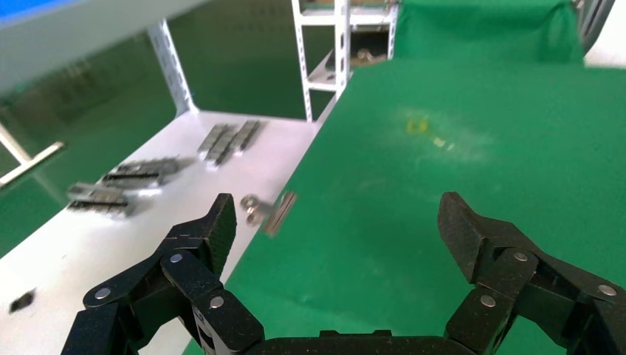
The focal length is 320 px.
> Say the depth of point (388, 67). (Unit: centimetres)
68.8 centimeters
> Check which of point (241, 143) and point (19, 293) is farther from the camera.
point (241, 143)
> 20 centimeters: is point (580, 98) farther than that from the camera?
yes
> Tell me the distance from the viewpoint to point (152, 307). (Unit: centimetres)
9.8 centimeters
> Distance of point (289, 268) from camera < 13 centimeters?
no
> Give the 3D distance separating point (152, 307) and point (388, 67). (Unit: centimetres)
68.7 centimeters
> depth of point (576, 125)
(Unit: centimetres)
48.8 centimeters
